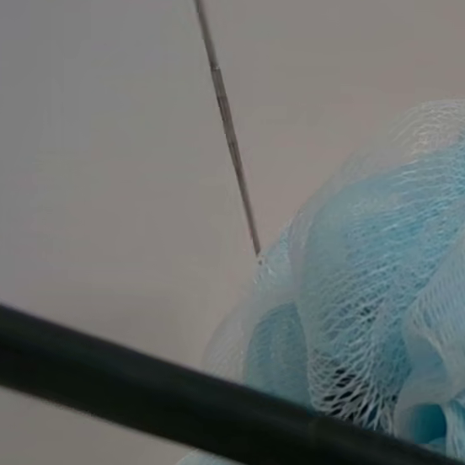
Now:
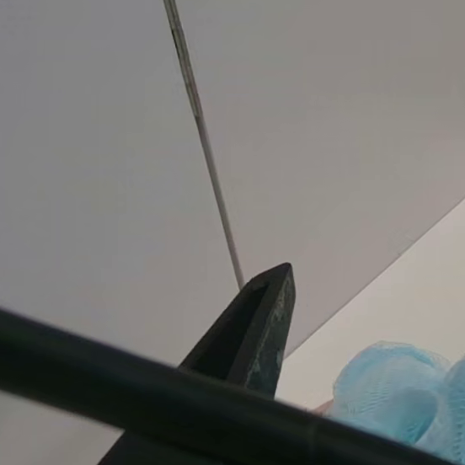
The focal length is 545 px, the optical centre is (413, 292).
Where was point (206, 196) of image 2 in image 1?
[249, 245]
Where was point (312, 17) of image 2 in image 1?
[342, 77]
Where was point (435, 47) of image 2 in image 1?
[452, 90]
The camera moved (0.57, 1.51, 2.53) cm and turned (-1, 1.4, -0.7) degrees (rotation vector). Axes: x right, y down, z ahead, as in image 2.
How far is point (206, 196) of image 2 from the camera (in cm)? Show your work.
In image 1: (249, 245)
Lens distortion: small
Corrected for the turn = (249, 245) rotated by (1, -1.4, 0.7) degrees = (235, 233)
Parallax in y = 233 - 196 = 37 px
Pixels from centre = 233 - 292 = -59 px
Depth = (focal length * move down - pixels from centre * move ahead) / parallax = (545 * 1.51 - (-59) * 2.53) / 37 = (822.95 - (-149.27)) / 37 = 972.22 / 37 = 26.3 cm
